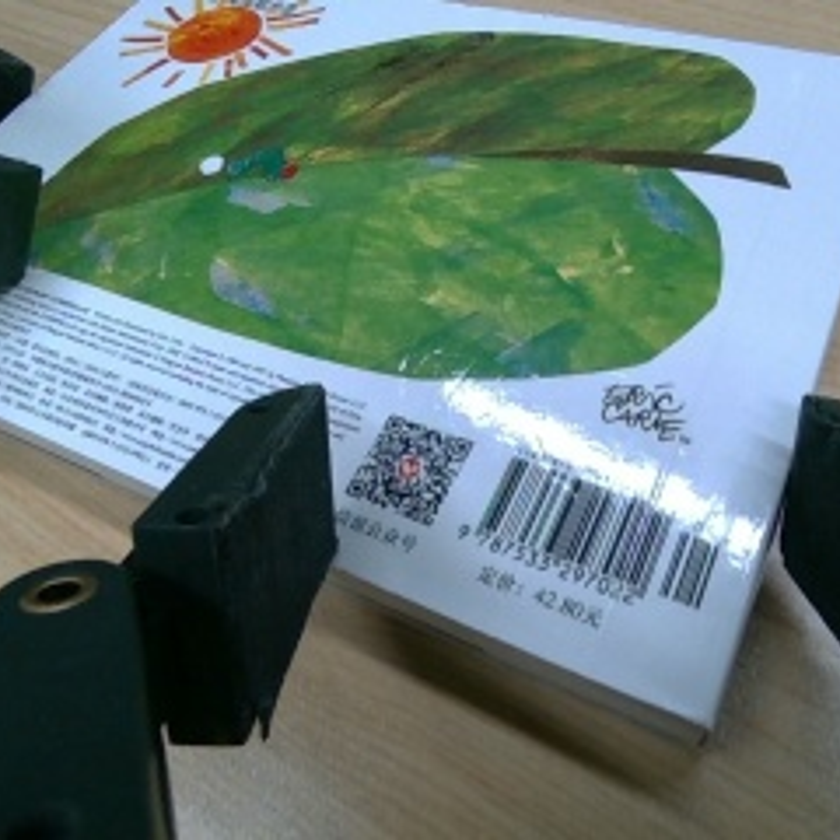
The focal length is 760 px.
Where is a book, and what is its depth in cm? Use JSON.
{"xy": [495, 218], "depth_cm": 12.7}
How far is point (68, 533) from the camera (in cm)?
12.6
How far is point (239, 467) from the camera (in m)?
0.075
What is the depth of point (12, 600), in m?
0.063
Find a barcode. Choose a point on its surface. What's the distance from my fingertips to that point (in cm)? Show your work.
Where the fingertips would meet: at (556, 464), depth ≈ 11.2 cm
Barcode: at (596, 533), depth ≈ 9.1 cm
Forward = object depth - fingertip depth = 9.1 - 11.2 = -2.1 cm
Right of the fingertips ≈ 0.3 cm
Down from the fingertips ≈ 0.7 cm
Distance = √(forward² + right² + down²) = √((-2.1)² + 0.3² + 0.7²) = 2.2 cm
